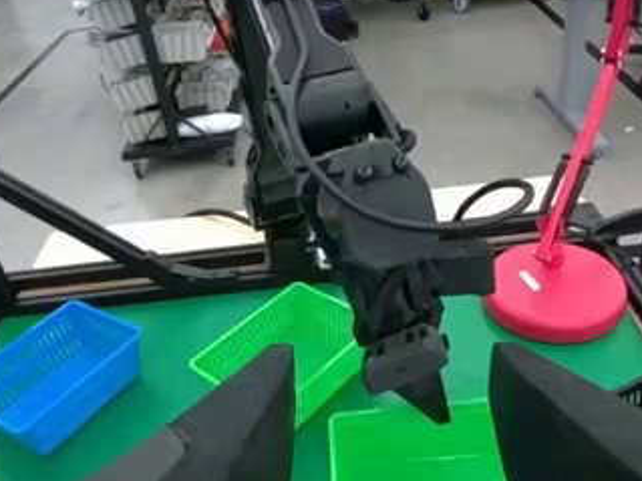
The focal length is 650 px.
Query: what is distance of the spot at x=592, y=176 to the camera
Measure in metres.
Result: I'd estimate 2.467m.
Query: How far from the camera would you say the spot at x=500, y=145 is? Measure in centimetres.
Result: 272.6cm or so.
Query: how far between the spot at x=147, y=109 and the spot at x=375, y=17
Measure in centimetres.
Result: About 212.2cm apart.
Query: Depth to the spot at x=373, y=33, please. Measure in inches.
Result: About 162.5in.
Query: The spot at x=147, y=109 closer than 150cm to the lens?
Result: No.
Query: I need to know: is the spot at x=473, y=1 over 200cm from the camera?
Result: Yes.
